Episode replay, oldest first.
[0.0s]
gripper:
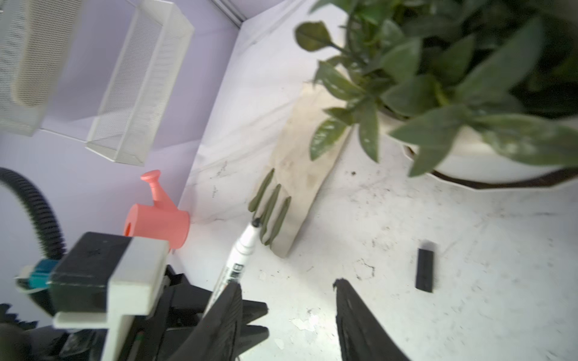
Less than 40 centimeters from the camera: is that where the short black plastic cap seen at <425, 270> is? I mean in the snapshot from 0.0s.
yes
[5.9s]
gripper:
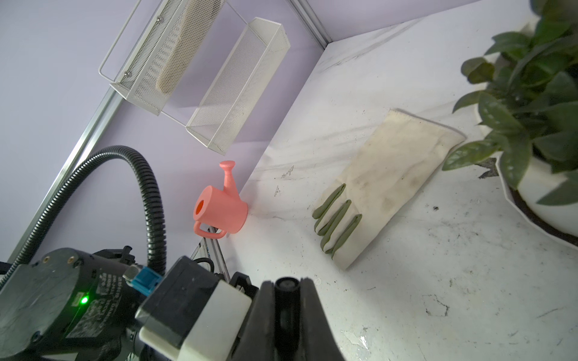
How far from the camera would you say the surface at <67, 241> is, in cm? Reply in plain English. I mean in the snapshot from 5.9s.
About 52.6 centimeters from the camera.
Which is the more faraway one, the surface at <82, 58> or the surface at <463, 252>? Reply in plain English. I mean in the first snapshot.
That's the surface at <82, 58>.
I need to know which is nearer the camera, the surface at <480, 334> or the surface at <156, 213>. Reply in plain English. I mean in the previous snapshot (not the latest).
The surface at <480, 334>, by the look of it.
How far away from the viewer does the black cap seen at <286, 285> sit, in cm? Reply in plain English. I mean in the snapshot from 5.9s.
The depth is 8.1 centimeters.
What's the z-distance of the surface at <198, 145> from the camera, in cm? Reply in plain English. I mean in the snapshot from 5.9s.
Its depth is about 60.9 centimeters.
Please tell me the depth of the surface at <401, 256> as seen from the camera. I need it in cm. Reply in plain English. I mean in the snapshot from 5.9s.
The surface at <401, 256> sits about 27.0 centimeters away.
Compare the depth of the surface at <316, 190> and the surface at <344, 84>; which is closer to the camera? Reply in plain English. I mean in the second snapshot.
The nearer one is the surface at <316, 190>.
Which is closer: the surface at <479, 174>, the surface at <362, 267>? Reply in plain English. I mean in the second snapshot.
The surface at <479, 174>.
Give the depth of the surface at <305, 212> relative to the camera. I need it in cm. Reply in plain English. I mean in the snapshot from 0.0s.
28.5 centimeters, roughly.
